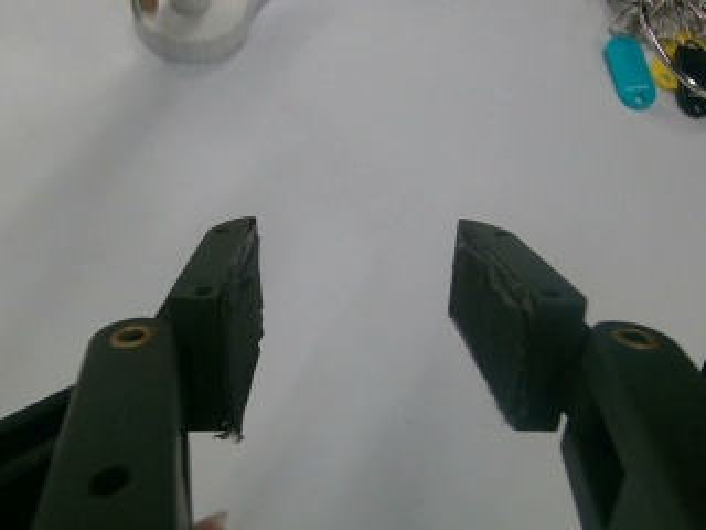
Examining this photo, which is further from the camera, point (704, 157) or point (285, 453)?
point (704, 157)

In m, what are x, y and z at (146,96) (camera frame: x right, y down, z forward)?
(-0.101, -0.083, 0.228)

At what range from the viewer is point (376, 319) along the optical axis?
0.218 meters

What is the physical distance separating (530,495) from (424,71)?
0.214 meters

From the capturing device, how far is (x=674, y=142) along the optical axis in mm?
281

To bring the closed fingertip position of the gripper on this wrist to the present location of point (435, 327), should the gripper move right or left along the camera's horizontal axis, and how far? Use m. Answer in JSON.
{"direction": "right", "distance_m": 0.039}

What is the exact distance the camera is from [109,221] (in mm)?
207

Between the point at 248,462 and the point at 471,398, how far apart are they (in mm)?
100

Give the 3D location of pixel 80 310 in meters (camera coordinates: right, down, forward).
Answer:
(-0.114, 0.019, 0.194)

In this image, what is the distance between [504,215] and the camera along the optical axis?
0.246 m

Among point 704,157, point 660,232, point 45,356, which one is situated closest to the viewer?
point 45,356

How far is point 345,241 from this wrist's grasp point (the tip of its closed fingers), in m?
0.118

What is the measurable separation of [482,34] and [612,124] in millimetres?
90

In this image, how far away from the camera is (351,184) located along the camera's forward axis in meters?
0.235

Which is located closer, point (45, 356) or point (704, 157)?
point (45, 356)

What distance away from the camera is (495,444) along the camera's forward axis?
21.1 centimetres

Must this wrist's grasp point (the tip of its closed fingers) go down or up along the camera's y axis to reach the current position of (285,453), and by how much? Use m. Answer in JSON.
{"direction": "down", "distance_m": 0.082}

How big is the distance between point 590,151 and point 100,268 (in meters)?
0.256

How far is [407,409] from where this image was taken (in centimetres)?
20.9

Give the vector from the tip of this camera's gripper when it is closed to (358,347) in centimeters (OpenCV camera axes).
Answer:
(0.3, 4.1, 10.5)

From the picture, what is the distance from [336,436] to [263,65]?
0.185 metres

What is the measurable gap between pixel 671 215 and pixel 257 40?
241 millimetres

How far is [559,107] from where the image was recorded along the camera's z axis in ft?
0.897

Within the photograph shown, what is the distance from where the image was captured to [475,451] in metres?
0.209

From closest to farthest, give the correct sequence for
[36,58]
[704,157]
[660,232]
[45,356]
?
[45,356] < [36,58] < [660,232] < [704,157]

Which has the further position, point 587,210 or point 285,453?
point 587,210

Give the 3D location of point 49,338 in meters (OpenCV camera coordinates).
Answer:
(-0.124, 0.030, 0.188)
